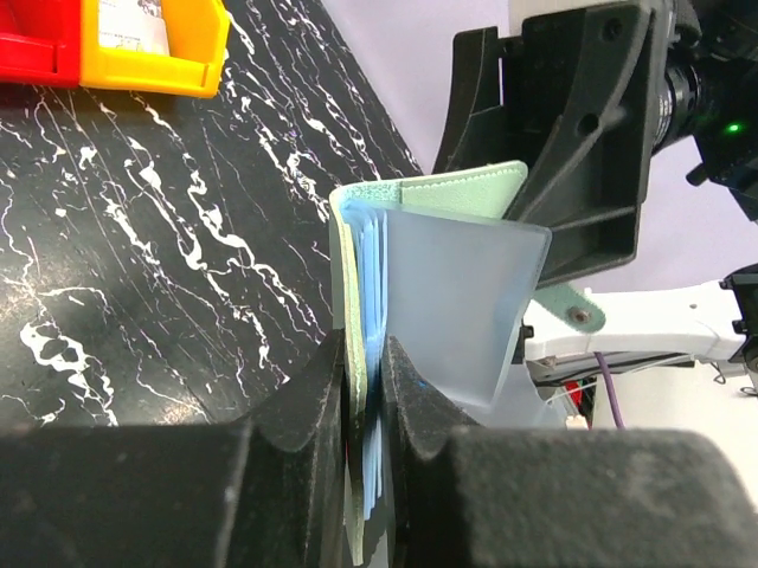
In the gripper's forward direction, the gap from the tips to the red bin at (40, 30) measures 26 centimeters.
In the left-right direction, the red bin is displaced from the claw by 23 centimeters left.
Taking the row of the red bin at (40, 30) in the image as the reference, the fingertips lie below it.
